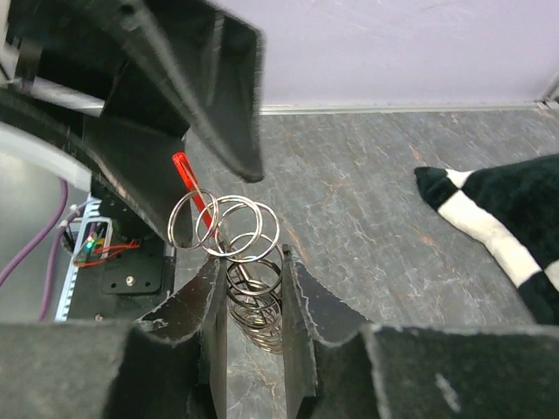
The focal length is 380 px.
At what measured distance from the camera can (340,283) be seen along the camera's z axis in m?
0.468

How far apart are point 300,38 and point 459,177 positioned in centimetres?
34.2

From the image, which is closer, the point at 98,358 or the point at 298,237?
the point at 98,358

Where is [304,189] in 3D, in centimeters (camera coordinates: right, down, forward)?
(3.6, -2.9, 55.5)

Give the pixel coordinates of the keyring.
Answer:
(243,230)

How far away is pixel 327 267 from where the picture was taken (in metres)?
0.480

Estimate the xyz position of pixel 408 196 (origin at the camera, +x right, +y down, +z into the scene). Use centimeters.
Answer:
(18.7, -1.8, 56.0)

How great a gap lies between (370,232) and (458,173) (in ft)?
0.504

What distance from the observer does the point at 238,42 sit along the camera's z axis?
18.0cm

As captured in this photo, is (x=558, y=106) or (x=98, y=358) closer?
(x=98, y=358)

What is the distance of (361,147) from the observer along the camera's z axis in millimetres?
617

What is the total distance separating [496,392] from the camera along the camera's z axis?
3.1 cm

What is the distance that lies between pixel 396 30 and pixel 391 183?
0.273 m

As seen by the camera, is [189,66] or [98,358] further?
[189,66]

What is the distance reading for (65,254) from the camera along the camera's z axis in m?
0.463

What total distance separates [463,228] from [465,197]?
0.042 metres

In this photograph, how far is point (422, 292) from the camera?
468 millimetres

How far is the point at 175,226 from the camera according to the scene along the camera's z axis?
7.63 inches
